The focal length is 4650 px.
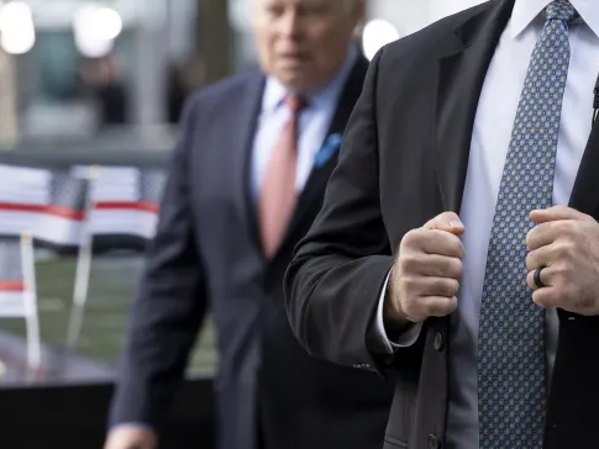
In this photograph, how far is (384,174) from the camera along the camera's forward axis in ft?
22.2

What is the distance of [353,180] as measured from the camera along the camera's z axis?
699 cm

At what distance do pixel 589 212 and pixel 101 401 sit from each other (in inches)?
276

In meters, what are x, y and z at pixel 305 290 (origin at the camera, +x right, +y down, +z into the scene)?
(0.01, 0.10, 6.83)

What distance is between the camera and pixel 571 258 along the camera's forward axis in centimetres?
582

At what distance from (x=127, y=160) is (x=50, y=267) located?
10015 mm

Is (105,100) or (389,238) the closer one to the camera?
(389,238)

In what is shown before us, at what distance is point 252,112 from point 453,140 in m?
4.12

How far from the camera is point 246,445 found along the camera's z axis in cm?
1027

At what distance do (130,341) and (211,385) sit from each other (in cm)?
238

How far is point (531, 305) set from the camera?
6372 mm

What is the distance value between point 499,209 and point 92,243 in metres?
12.1

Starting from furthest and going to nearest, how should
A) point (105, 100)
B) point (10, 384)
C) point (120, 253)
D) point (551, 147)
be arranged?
point (105, 100) → point (120, 253) → point (10, 384) → point (551, 147)

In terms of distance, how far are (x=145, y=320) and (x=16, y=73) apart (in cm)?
4989

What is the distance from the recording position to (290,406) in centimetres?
1012

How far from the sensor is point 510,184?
639 centimetres

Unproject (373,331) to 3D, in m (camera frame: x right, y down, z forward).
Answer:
(0.10, 0.15, 6.45)

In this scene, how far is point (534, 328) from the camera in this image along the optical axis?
6384mm

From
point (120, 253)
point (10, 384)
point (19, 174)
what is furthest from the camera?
point (120, 253)

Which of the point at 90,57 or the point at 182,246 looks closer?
the point at 182,246

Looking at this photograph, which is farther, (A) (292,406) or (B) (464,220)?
(A) (292,406)

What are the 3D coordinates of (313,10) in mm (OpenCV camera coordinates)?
(30, -472, 10255)

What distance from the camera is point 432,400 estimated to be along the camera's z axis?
256 inches
